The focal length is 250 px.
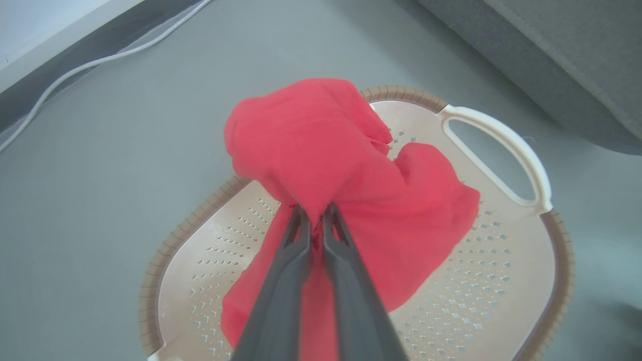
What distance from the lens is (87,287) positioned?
1.029ft

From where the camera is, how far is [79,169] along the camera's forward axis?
34.6cm

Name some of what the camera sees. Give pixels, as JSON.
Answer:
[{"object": "red garment", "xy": [351, 166]}]

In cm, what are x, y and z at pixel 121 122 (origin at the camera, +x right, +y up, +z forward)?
(-31.3, 10.8, 36.9)

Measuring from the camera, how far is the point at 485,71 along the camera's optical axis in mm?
367

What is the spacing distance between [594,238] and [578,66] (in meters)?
0.230

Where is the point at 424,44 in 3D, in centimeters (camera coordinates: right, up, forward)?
(15.0, 21.7, 35.7)

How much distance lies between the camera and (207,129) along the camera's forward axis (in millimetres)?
372

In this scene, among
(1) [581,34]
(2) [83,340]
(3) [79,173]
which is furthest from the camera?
(3) [79,173]

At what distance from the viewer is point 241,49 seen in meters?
0.349

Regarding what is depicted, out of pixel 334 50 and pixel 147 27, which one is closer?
pixel 334 50

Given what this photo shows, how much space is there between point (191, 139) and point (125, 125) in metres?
0.110

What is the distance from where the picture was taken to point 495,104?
0.338m

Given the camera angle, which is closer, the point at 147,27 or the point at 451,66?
the point at 451,66

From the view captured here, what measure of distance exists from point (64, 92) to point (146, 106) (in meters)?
0.141

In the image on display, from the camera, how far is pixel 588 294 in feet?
0.987

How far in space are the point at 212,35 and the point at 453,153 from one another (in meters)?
0.368

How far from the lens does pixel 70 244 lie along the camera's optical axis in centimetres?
32.3
